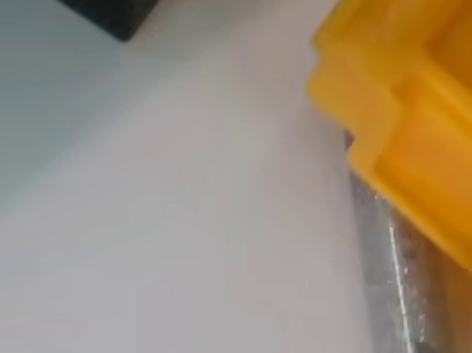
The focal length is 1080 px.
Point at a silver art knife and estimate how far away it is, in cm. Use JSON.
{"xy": [404, 348], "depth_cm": 19.9}
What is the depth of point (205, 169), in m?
0.212
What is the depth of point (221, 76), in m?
0.219
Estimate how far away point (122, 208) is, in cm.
20.8
